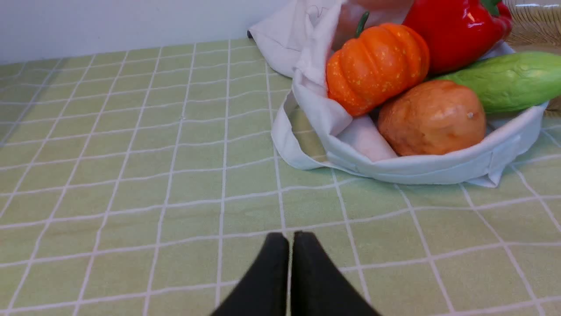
Input: From this vantage point, how far off is pixel (126, 261)? No need to be exact.
Output: ~28 centimetres.
Input: Let me know the depth of the bag at pixel (420, 169). No need to be exact.
Output: ~28 centimetres.
Input: Depth estimate for pixel (329, 150), please. No need to be exact.
Output: ~30 centimetres.
